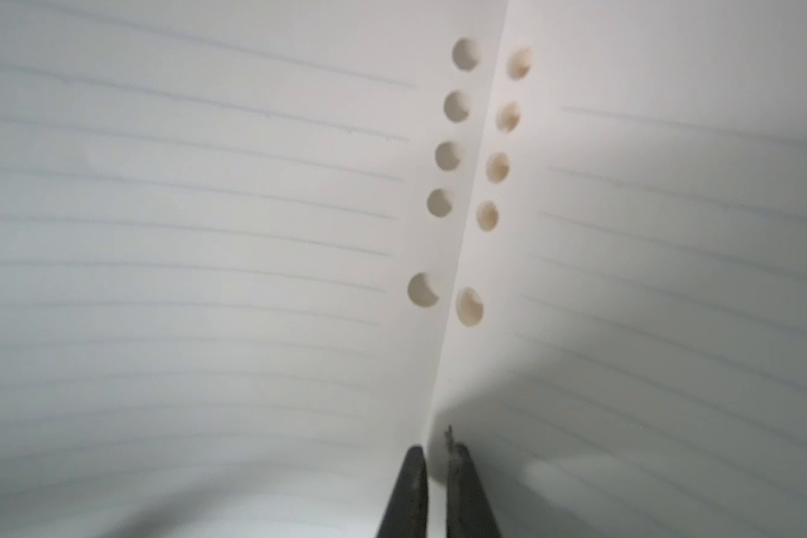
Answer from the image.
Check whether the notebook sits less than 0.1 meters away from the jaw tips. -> yes
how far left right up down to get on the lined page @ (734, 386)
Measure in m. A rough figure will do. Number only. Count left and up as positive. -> [-0.05, 0.03]
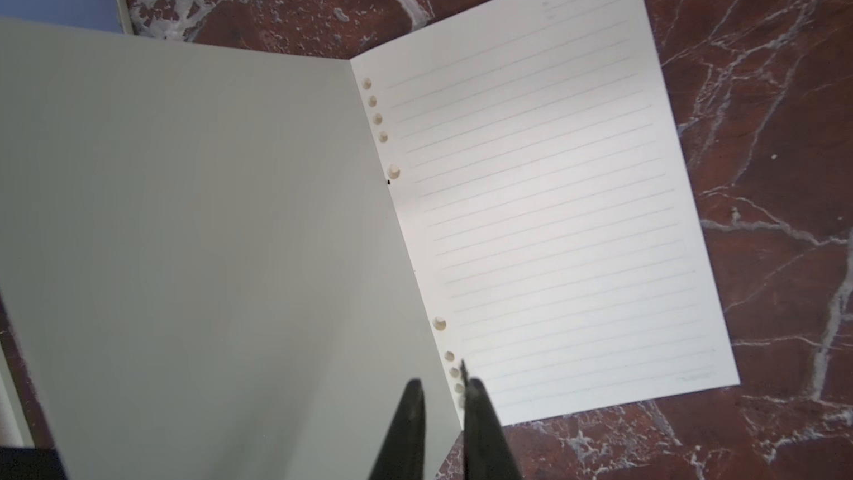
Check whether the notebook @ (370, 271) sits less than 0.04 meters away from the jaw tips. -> no
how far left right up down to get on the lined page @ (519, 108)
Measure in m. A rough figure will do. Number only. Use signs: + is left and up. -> [-0.04, 0.03]
